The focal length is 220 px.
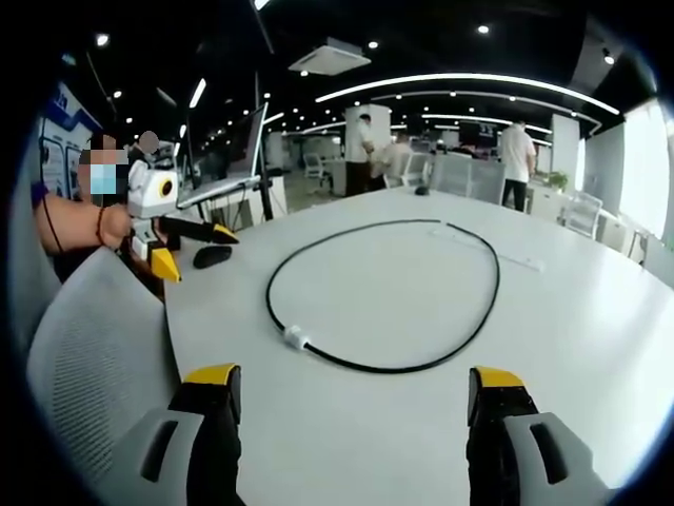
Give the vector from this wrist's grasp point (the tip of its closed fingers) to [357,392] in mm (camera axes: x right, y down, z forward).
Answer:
(6, 63, 63)

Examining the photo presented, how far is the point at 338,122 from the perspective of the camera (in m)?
4.787

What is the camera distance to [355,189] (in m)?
3.779

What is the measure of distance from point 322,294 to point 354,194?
3744mm

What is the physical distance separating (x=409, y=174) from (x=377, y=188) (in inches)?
23.99

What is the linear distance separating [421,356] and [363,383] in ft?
0.234

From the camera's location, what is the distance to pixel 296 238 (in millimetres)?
539

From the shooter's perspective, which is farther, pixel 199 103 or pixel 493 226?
pixel 199 103

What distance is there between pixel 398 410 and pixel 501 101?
21.169 feet

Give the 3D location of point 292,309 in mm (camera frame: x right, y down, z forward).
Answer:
(-77, 66, 305)

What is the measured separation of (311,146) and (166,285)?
5.365 meters

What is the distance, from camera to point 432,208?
30.06 inches

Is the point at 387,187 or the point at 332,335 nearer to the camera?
the point at 332,335

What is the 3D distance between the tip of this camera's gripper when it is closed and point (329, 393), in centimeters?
9.3

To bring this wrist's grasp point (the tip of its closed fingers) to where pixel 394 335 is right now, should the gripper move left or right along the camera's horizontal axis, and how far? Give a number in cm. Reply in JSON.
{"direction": "right", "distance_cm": 5.3}

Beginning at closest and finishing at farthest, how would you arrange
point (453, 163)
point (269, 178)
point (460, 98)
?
point (269, 178) → point (453, 163) → point (460, 98)

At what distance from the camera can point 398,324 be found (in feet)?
0.891

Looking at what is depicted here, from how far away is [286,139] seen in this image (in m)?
4.817

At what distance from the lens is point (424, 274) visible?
0.371 meters

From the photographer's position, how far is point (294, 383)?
199 mm

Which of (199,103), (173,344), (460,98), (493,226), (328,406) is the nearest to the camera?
(328,406)

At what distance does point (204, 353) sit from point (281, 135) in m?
5.763

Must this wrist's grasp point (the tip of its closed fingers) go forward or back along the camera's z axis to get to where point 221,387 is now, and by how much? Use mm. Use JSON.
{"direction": "back", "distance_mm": 52}

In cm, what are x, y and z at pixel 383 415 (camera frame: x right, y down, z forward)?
(3.3, 13.7, 16.4)

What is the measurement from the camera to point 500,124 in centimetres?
396.3

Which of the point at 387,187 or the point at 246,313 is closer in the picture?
the point at 246,313

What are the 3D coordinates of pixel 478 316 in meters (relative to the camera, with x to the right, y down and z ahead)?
(0.183, 0.075, 0.266)
